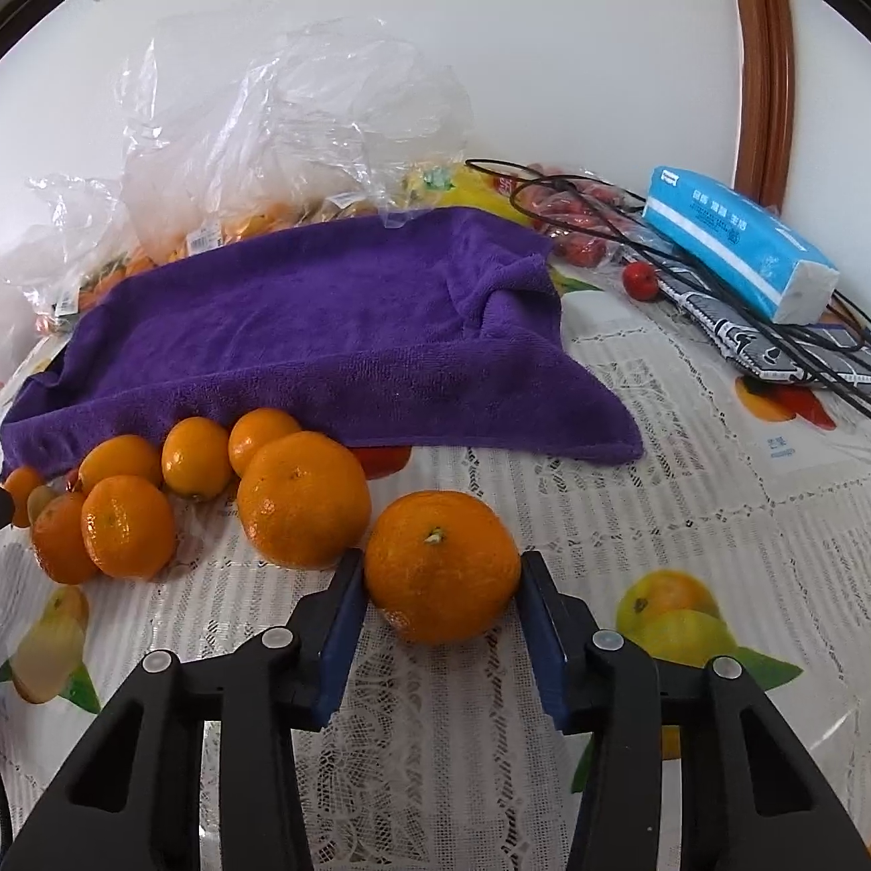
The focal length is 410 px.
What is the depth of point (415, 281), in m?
0.258
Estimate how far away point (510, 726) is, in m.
0.096
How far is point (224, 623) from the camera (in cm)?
12.0
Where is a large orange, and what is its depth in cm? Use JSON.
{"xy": [440, 557], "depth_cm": 9.6}
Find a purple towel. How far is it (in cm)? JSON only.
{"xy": [447, 301], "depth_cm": 23.3}
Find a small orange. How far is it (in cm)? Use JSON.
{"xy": [127, 521], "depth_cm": 11.5}
